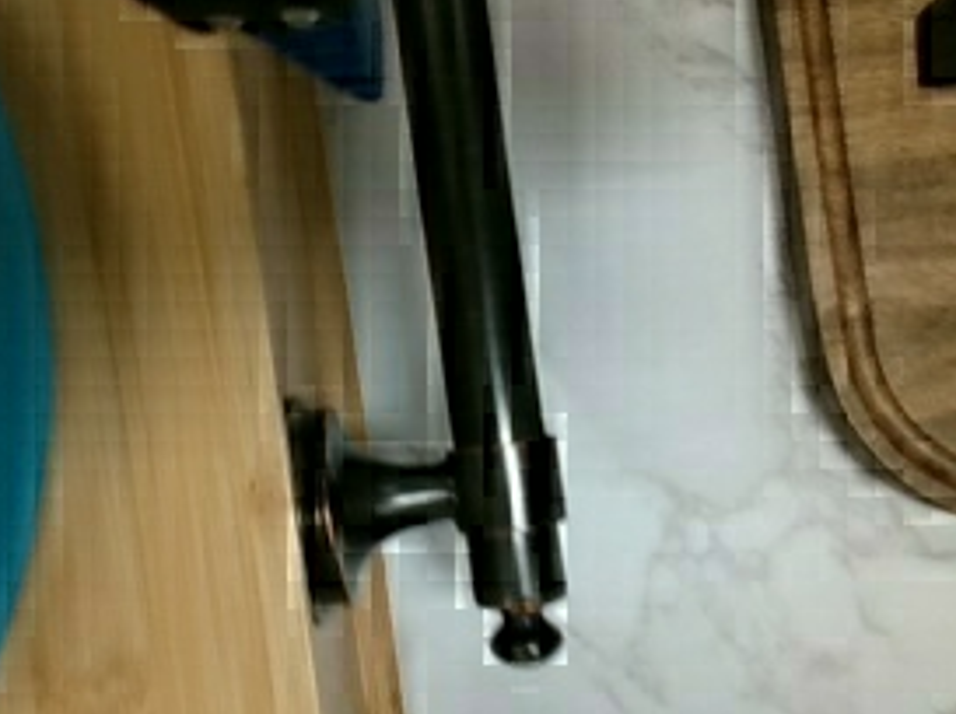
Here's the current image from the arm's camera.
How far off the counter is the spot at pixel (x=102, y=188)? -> Relative to the counter, the height of the spot at pixel (x=102, y=188) is 131 mm.
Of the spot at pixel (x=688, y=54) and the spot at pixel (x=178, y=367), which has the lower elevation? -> Of the spot at pixel (x=688, y=54) and the spot at pixel (x=178, y=367), the spot at pixel (x=688, y=54) is lower.
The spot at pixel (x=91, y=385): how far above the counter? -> Relative to the counter, the height of the spot at pixel (x=91, y=385) is 131 mm.
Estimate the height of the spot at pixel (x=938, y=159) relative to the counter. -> The spot at pixel (x=938, y=159) is 15 mm above the counter.
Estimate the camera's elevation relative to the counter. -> The camera is 327 mm above the counter.
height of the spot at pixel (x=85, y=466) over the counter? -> Measured up from the counter, the spot at pixel (x=85, y=466) is at 130 mm.
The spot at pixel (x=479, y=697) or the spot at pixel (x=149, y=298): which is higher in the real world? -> The one that's higher is the spot at pixel (x=149, y=298).
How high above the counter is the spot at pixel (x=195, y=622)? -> Relative to the counter, the height of the spot at pixel (x=195, y=622) is 129 mm.
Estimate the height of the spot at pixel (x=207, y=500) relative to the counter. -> The spot at pixel (x=207, y=500) is 130 mm above the counter.
